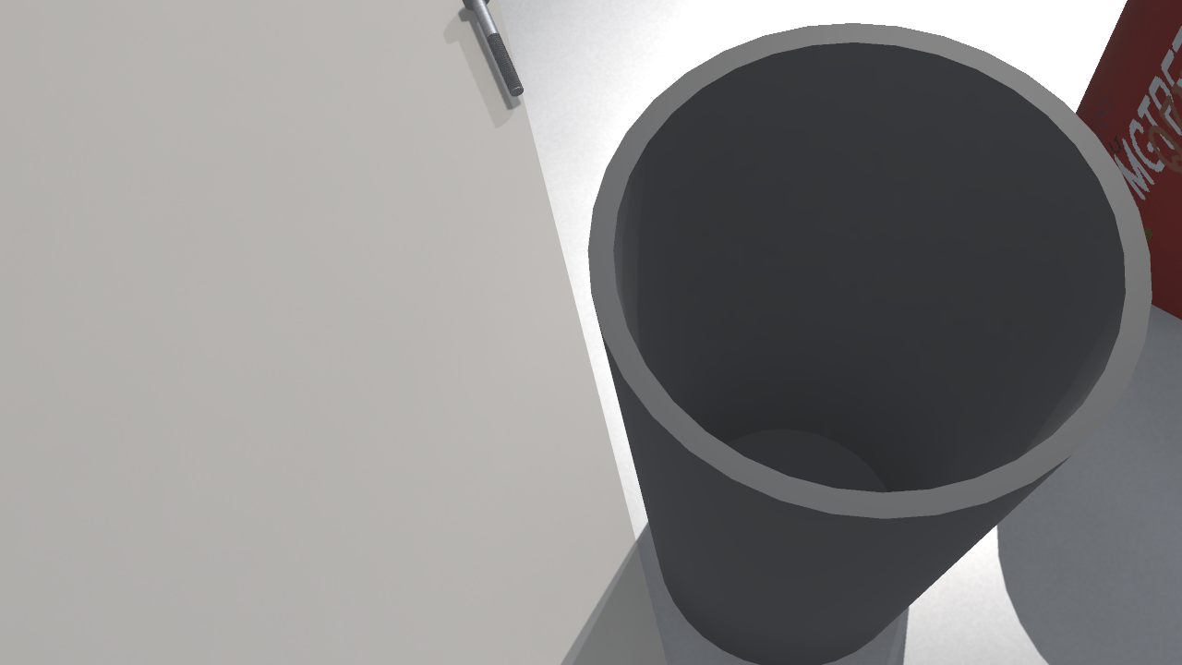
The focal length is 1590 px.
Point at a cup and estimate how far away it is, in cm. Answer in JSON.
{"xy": [854, 321], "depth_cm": 25.5}
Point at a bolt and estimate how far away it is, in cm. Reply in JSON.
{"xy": [496, 45], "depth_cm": 32.7}
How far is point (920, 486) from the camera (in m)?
0.268
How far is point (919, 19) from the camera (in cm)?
33.3
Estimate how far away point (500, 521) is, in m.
0.287
